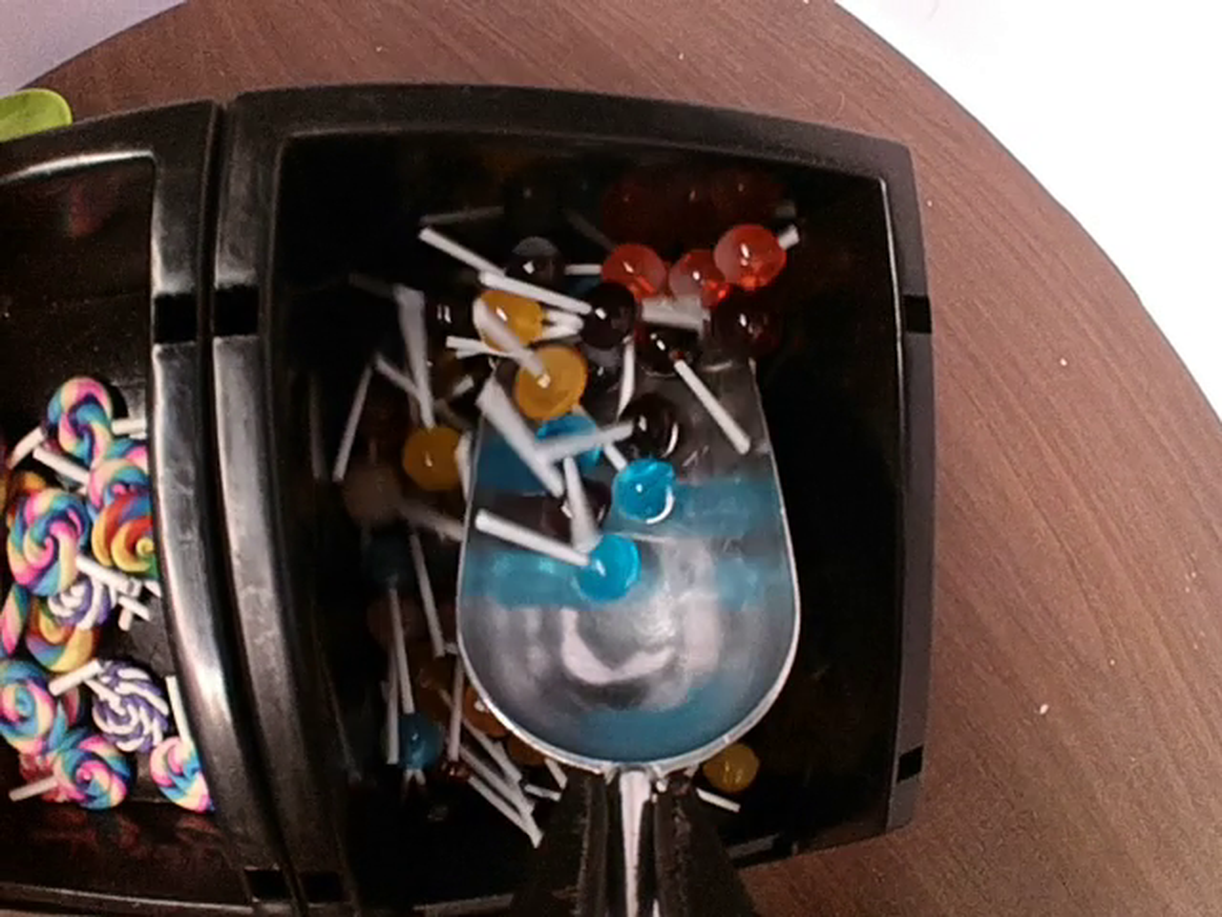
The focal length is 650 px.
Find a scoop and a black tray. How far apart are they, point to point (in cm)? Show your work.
Scoop: at (634, 686), depth: about 10.4 cm
Black tray: at (333, 170), depth: about 9.1 cm
Gap in the image plane: about 9.8 cm
Depth gap = 10.4 - 9.1 = 1.3 cm
Distance = sqrt(gap in the image plane^2 + depth gap^2) = sqrt(9.8^2 + 1.3^2) = 9.9 cm
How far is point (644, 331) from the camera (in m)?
0.14
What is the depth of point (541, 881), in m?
0.06
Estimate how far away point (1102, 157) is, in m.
0.33
